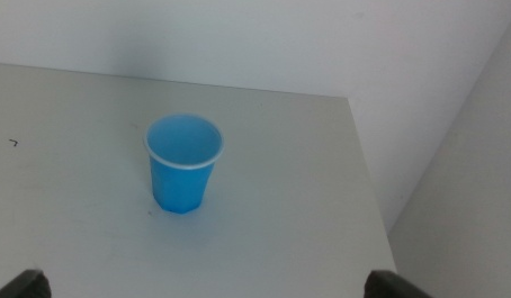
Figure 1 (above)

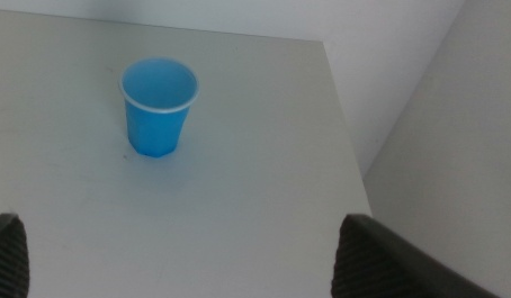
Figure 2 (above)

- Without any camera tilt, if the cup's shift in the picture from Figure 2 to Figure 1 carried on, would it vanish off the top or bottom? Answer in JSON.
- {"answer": "bottom"}
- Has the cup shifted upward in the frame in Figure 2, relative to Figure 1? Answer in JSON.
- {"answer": "yes"}
